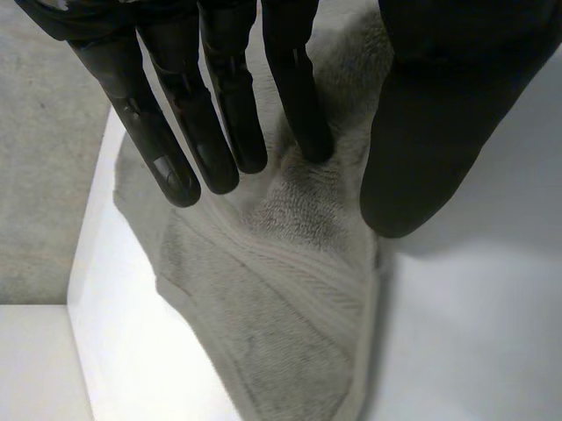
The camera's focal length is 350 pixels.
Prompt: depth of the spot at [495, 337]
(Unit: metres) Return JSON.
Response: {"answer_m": 0.109}

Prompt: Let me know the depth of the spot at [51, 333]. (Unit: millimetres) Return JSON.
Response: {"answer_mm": 560}

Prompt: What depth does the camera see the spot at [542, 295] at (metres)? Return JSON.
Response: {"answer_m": 0.102}

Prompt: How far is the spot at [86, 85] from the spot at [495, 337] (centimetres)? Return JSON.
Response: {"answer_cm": 69.9}

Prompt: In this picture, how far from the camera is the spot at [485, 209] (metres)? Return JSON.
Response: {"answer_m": 0.115}

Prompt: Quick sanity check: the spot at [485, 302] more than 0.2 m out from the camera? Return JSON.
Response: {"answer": false}

